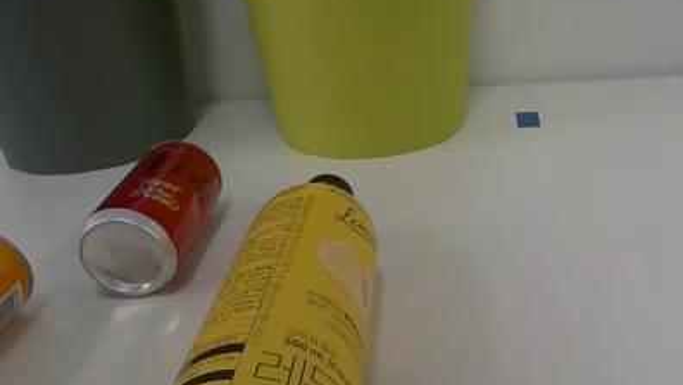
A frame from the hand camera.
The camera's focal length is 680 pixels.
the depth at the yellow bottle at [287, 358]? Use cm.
21.5cm from the camera.
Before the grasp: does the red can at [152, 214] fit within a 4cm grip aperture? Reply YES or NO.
NO.
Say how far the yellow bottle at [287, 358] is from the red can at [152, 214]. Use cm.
Looks like 18.1cm.
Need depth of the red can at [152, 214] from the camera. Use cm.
That's 35.8cm.
